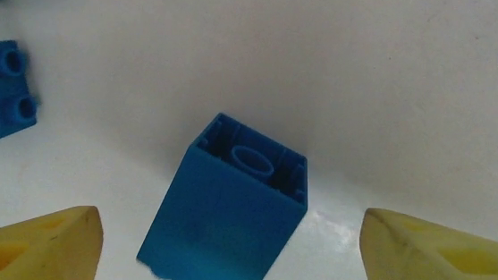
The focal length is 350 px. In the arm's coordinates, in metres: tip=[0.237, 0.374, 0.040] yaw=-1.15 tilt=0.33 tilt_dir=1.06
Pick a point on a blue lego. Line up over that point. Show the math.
Blue lego: at (233, 206)
Where the gripper would land: (232, 225)
Error right in the image ≈ 0.002 m
Error up in the image ≈ 0.010 m
Image right, in the arm's axes = (cos(yaw), sin(yaw)) = (cos(-1.15), sin(-1.15)) = (0.408, -0.913)
Image up, in the arm's axes = (-sin(yaw), cos(yaw)) = (0.913, 0.408)
Move = error right · image right + error up · image up = 0.002 · (0.408, -0.913) + 0.010 · (0.913, 0.408) = (0.010, 0.002) m
Target = tip + move = (0.237, 0.374) + (0.010, 0.002) = (0.247, 0.376) m
Distance to move = √(0.010² + 0.002²) = 0.010 m
Lined up before moving (within 0.02 m)? 0.010 < 0.02, so yes
